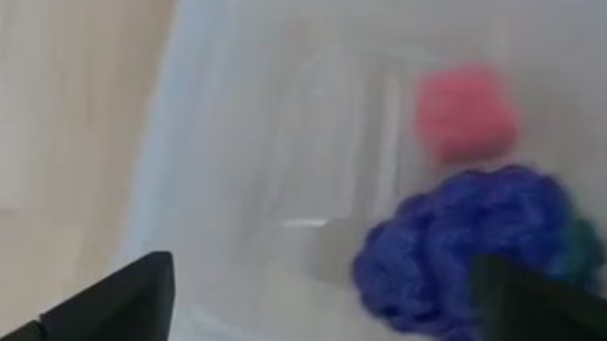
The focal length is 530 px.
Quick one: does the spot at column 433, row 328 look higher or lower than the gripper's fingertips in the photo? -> In the photo, the spot at column 433, row 328 appears lower than the gripper's fingertips.
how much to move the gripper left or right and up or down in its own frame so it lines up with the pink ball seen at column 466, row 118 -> The in-plane displacement from the gripper axis to the pink ball seen at column 466, row 118 amounts to 4.0 cm to the right and 2.5 cm up.
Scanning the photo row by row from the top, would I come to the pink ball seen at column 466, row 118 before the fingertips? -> Yes.
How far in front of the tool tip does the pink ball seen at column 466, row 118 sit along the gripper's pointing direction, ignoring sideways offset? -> The pink ball seen at column 466, row 118: 4.1 cm.
